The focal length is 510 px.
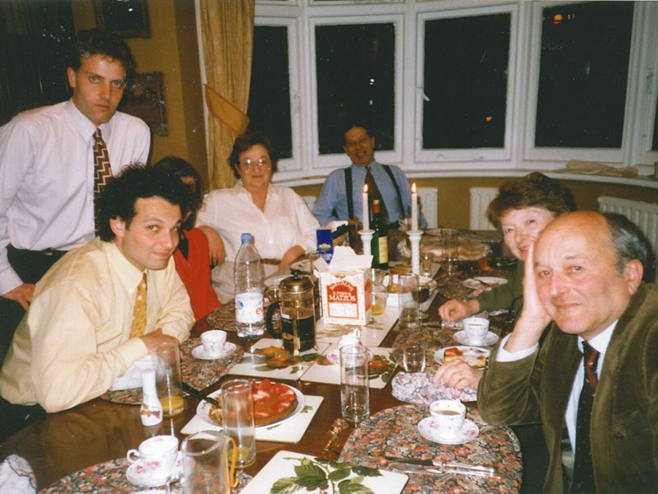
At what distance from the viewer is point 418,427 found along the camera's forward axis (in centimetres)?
119

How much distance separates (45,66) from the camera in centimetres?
328

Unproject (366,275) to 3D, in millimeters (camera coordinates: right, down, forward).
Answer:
(142, 105, 1899)

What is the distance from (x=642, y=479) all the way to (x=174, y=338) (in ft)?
4.30

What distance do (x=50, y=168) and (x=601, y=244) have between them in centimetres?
240

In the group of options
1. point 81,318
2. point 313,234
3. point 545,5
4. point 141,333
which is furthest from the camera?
point 545,5

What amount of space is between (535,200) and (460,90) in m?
3.66

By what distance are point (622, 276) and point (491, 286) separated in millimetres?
1038

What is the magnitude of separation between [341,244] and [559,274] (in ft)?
4.53

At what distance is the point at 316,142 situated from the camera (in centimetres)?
521

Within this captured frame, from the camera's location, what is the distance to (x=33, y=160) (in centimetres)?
244

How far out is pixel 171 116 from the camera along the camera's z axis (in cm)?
385

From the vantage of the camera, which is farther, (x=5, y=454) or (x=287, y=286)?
(x=287, y=286)

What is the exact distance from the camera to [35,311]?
1.55m

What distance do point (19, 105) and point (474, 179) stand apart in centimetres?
391

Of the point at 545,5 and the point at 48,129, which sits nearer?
the point at 48,129

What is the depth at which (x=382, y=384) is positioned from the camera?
1420mm

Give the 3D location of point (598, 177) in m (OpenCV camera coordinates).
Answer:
(2.30, -0.59, 4.33)

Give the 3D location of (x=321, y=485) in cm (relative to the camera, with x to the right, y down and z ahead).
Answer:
(-2, 46, 98)

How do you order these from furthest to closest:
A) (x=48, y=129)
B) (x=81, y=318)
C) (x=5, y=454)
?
1. (x=48, y=129)
2. (x=81, y=318)
3. (x=5, y=454)

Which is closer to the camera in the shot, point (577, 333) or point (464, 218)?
point (577, 333)

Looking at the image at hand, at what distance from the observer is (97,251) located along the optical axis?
1726mm

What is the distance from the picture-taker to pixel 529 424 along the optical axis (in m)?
1.50
